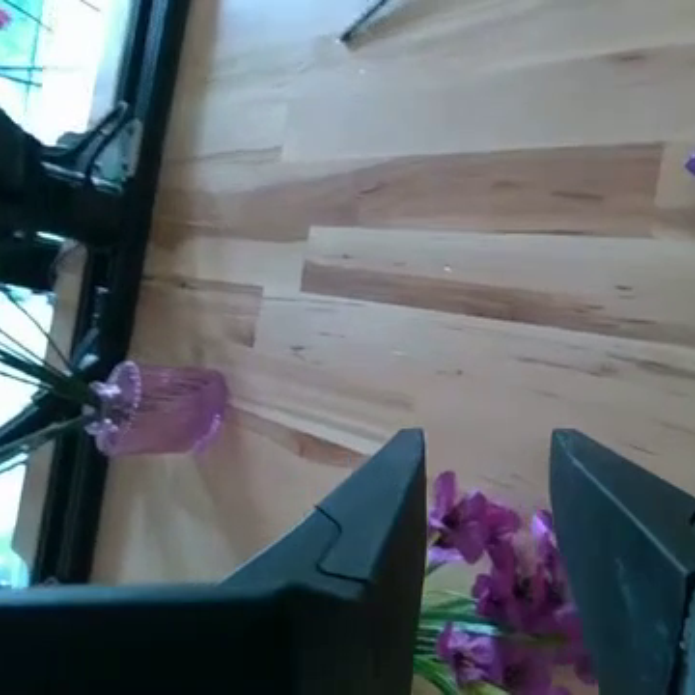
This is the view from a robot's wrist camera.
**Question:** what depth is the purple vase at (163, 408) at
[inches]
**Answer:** 16.7 inches

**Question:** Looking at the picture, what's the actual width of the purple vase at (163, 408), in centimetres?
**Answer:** 8.1 centimetres

